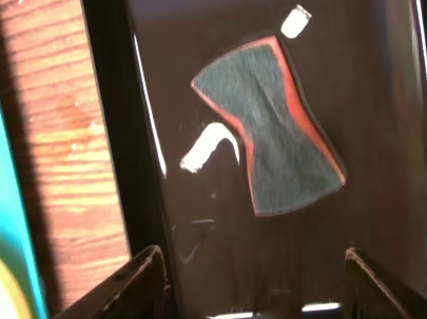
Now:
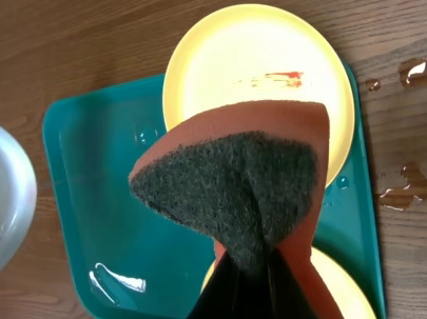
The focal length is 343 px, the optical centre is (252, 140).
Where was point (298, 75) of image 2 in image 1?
out of view
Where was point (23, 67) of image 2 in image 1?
out of view
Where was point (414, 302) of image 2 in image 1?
[92, 280]
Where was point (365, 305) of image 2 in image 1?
[20, 296]
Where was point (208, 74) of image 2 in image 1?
out of view
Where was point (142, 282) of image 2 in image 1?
out of view
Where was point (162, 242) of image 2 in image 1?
out of view
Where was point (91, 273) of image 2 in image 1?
out of view
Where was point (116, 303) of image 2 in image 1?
out of view
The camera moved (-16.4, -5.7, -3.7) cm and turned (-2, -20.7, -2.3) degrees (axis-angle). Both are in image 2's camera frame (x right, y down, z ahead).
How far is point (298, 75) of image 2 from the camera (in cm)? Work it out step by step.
In image 1: out of view, so can't triangulate
Estimated depth ≈ 29.3 cm
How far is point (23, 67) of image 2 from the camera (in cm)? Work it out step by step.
In image 1: out of view, so can't triangulate
Estimated depth ≈ 48.2 cm
